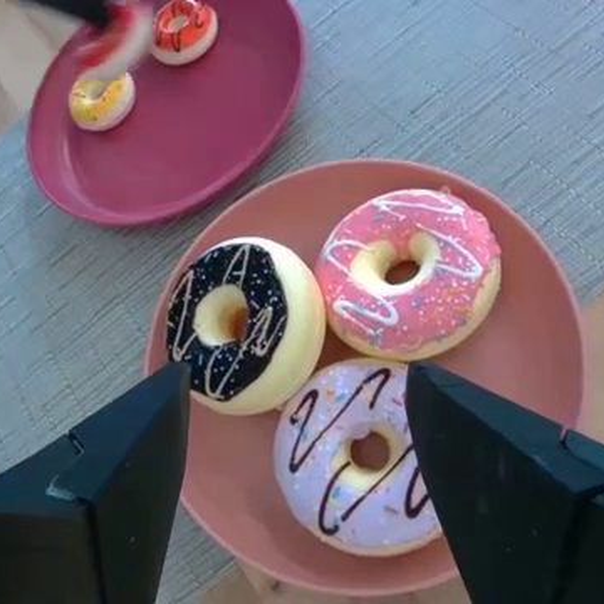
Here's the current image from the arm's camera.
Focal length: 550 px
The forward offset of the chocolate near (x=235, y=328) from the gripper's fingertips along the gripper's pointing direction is 0.138 metres.
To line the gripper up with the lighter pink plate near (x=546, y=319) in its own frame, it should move 0.108 metres right and 0.030 metres down.
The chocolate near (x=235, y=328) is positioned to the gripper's left.
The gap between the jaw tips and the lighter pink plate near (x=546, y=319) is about 0.158 metres.
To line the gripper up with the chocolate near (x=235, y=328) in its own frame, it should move 0.022 metres left and 0.045 metres down.
